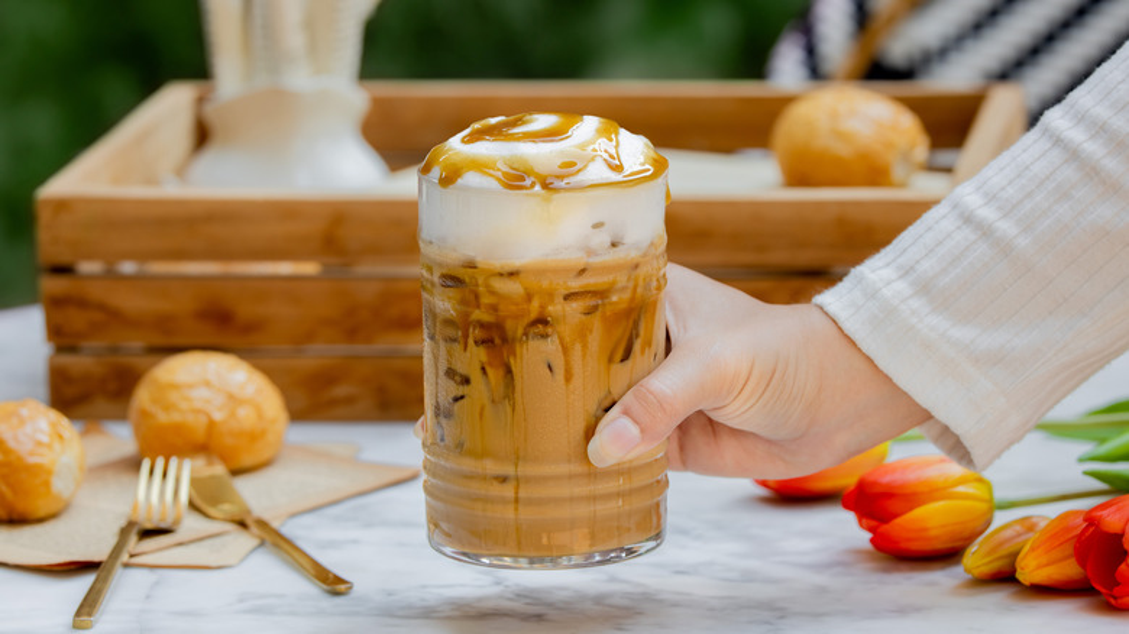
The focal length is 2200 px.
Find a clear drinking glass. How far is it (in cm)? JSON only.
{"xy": [537, 349], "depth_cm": 65.6}
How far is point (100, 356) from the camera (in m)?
0.918
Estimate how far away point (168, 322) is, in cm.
91.7
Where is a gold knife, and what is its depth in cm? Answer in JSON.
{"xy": [239, 513], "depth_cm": 77.9}
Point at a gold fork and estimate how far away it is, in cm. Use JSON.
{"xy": [142, 518], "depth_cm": 76.4}
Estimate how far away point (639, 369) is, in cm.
67.6
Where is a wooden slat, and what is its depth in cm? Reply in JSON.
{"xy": [392, 225], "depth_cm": 90.6}
